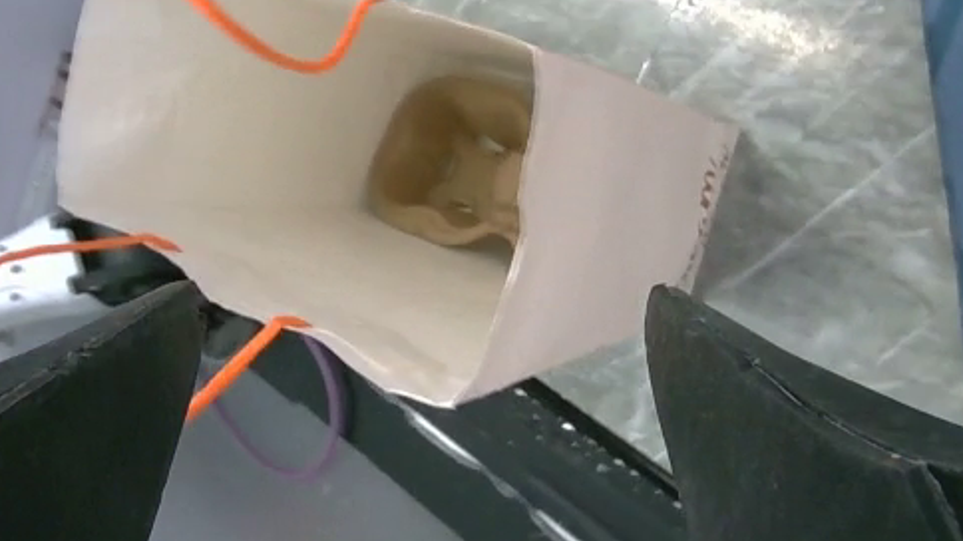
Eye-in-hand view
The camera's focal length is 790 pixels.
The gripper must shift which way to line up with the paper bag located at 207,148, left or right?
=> Left
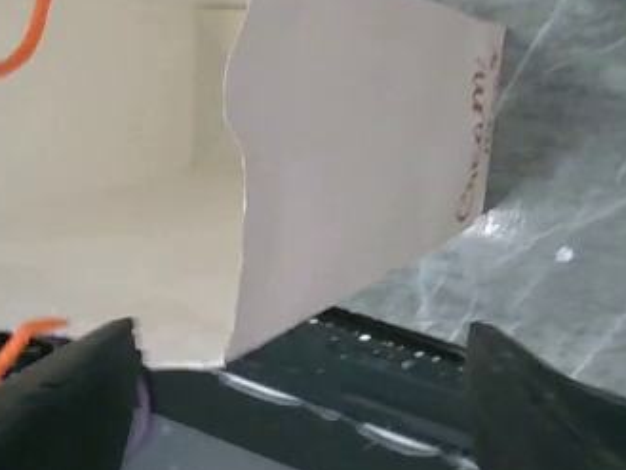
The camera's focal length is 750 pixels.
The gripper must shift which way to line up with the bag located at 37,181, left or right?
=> Left
